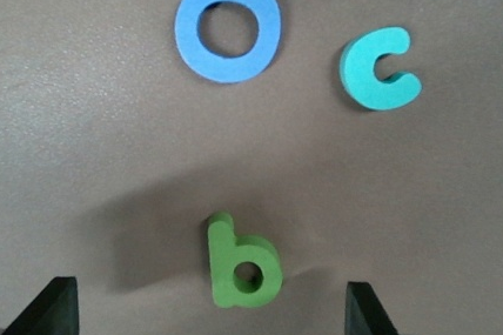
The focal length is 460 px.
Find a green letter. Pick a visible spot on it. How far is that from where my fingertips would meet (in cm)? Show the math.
Where the fingertips would meet: at (212, 303), depth ≈ 16.4 cm
Green letter: at (230, 249), depth ≈ 15.4 cm
Ahead = object depth - fingertip depth = 15.4 - 16.4 = -1.0 cm
Right of the fingertips ≈ 0.7 cm
Down from the fingertips ≈ -2.2 cm
Total distance = √(ahead² + right² + down²) = √((-1.0)² + 0.7² + (-2.2)²) = 2.5 cm
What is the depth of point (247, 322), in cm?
16.9
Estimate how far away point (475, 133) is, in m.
0.149
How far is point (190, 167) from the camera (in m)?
0.156
